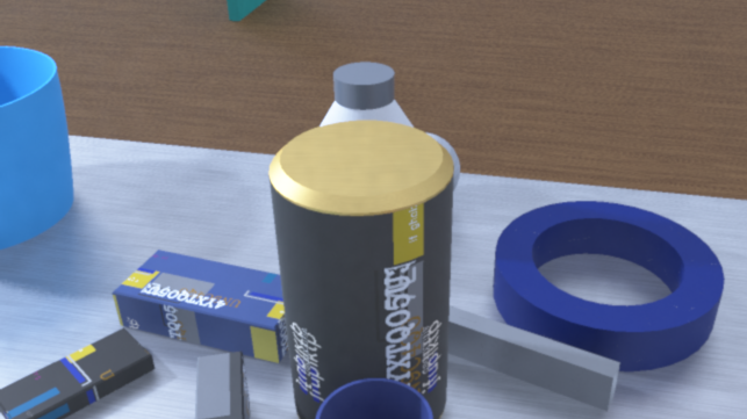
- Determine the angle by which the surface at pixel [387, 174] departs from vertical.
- ~90 deg.
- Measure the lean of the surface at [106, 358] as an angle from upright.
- ~90 deg.
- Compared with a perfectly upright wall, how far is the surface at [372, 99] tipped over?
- ~0 deg.
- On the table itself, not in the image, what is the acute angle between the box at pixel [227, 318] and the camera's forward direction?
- ~68 deg.
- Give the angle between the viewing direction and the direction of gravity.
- ~58 deg.
